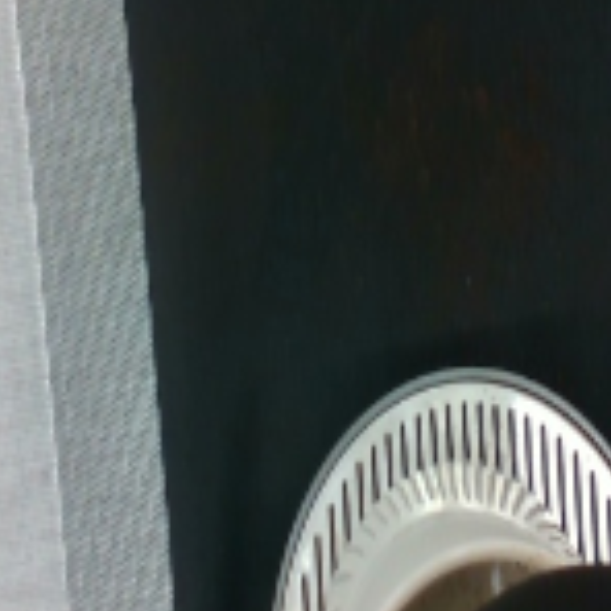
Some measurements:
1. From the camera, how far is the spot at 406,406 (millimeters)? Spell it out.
Three hundred seventy-eight millimetres.
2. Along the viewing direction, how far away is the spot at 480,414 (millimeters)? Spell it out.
Three hundred seventy-five millimetres.
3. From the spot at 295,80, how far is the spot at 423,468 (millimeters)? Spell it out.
One hundred twelve millimetres.
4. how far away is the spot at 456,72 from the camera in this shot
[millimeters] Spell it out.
Three hundred ninety-six millimetres.
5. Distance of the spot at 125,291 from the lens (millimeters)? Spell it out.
Four hundred one millimetres.
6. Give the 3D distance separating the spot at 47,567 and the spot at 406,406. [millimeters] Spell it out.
One hundred forty-nine millimetres.
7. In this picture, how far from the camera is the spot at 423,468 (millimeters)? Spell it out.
Three hundred seventy-five millimetres.
